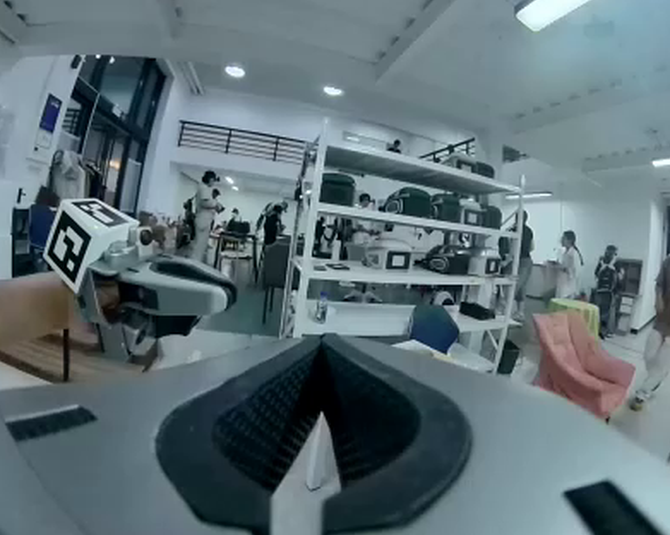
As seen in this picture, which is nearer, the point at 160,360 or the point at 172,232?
the point at 160,360

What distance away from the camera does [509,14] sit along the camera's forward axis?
1043 mm

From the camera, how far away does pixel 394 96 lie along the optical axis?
2134 millimetres

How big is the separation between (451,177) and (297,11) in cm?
183.3

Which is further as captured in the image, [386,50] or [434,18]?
[386,50]

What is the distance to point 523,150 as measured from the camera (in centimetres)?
286.9

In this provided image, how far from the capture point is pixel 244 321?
257.5 centimetres

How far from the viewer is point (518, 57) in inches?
57.62

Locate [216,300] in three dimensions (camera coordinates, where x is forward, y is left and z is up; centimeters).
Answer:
(22.0, 10.4, -3.2)

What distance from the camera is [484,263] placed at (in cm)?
212.4

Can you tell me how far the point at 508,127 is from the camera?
8.349 ft

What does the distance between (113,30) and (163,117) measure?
4812mm

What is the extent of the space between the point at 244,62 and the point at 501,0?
2092 millimetres

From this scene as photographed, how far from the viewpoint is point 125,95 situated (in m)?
3.671

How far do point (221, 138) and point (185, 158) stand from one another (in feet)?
3.824

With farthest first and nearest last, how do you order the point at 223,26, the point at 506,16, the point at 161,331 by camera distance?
the point at 223,26 → the point at 506,16 → the point at 161,331

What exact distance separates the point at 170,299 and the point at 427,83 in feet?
9.654

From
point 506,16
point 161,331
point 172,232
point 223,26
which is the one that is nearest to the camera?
point 161,331

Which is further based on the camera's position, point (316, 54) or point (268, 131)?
point (268, 131)

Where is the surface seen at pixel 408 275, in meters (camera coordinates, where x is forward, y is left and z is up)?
(1.928, -0.551, -0.067)

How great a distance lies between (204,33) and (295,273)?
233.0 centimetres

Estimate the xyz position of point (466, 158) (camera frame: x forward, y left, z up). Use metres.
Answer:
(2.060, -1.218, 0.941)

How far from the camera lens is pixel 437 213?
1.994m
